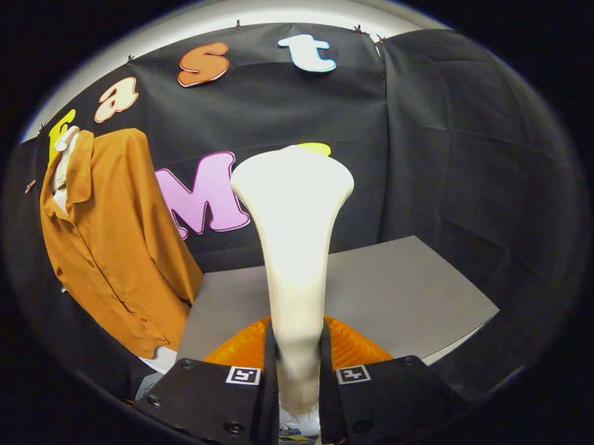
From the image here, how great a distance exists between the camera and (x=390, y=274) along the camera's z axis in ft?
1.082

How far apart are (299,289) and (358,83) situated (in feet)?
2.914

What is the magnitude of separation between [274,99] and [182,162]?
40.1 centimetres

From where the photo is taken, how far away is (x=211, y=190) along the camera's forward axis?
2.151 ft

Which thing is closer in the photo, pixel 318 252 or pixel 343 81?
pixel 318 252

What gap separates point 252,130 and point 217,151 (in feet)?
0.469

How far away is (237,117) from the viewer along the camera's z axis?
1.885 ft

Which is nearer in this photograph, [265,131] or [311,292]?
[311,292]

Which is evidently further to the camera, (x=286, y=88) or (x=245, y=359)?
(x=286, y=88)

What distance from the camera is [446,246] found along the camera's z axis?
63.2 cm

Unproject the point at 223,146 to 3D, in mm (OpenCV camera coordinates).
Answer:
(-245, -293, 606)

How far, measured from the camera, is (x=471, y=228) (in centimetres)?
51.0

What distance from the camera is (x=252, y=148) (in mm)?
636

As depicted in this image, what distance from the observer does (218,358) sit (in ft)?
0.239

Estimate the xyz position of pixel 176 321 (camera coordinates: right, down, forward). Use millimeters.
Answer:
(-227, 208, 283)

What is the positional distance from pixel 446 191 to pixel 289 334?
2.544ft

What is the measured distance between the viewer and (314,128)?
0.662m

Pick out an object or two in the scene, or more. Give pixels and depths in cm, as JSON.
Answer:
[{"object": "grey worktop", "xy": [406, 290], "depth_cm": 28.2}, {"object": "white garment steamer", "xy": [292, 247], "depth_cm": 10.8}]
